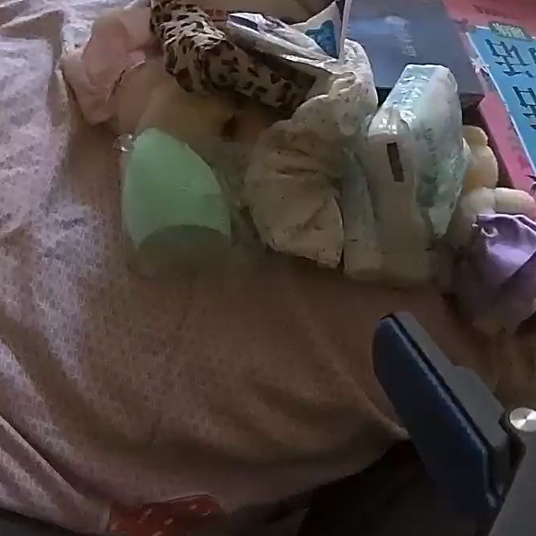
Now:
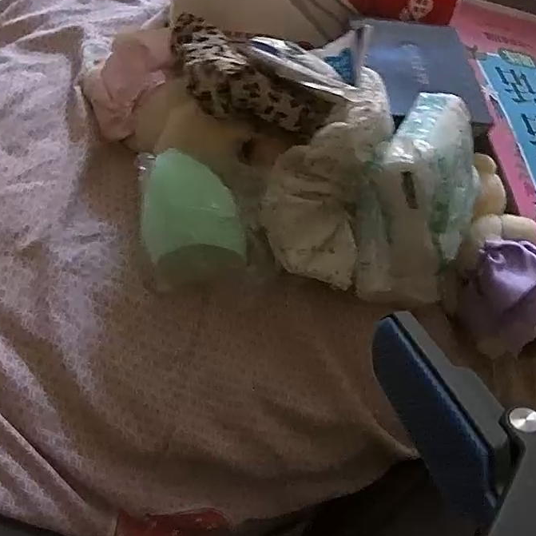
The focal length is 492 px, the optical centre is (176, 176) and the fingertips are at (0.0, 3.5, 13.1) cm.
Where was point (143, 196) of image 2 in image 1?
[123, 178]
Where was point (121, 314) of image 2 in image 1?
[105, 299]
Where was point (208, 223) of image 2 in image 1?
[190, 203]
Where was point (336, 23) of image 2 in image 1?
out of view
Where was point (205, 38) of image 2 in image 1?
[185, 16]
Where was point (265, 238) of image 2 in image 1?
[249, 216]
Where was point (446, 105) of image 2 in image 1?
[433, 75]
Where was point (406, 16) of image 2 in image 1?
out of view
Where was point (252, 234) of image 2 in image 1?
[236, 212]
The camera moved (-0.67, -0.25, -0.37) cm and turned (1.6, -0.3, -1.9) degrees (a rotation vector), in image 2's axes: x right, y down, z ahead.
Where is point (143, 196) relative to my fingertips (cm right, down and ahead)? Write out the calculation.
Match in image 1: (123, 178)
Lens distortion: small
Without the rotation = (123, 178) rotated by (-1.6, 0.3, 1.9) degrees = (125, 190)
Shift in x = 125 − 143 = -18 px
Pixels from centre = 125 − 176 = -51 px
Depth = (focal length × move right − pixels from centre × move ahead) / shift = (492 × (-0.67) − (-51) × (-0.37)) / (-18) = (-329.64 − 18.87) / (-18) = -348.51 / (-18) = 19.4 cm
Right of the camera = (x − centre x) × depth / focal length = (143 − 176) × 19.4 / 492 = -1.3 cm
Down from the camera = (y − centre y) × depth / focal length = (196 − 176) × 19.4 / 492 = 0.8 cm
Offset = (right, down, depth) − fingertips = (-1.3, 0.8, 19.4) − (0.0, 3.5, 13.1) = (-1.3, -2.7, 6.3) cm
Between the fingers? no
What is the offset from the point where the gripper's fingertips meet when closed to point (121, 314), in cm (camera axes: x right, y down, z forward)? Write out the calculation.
Match in image 1: (105, 299)
Lens distortion: small
Without the rotation = (105, 299) rotated by (-1.6, 0.3, 1.9) degrees = (103, 311)
Shift in x = 103 − 121 = -18 px
Pixels from centre = 103 − 176 = -73 px
Depth = (focal length × move right − pixels from centre × move ahead) / shift = (492 × (-0.67) − (-73) × (-0.37)) / (-18) = (-329.64 − 27.01) / (-18) = -356.65 / (-18) = 19.8 cm
Right of the camera ≈ -2.3 cm
Down from the camera ≈ 5.7 cm
Offset = (right, down, depth) − fingertips = (-2.3, 5.7, 19.8) − (0.0, 3.5, 13.1) = (-2.3, 2.2, 6.7) cm
Between the fingers? no
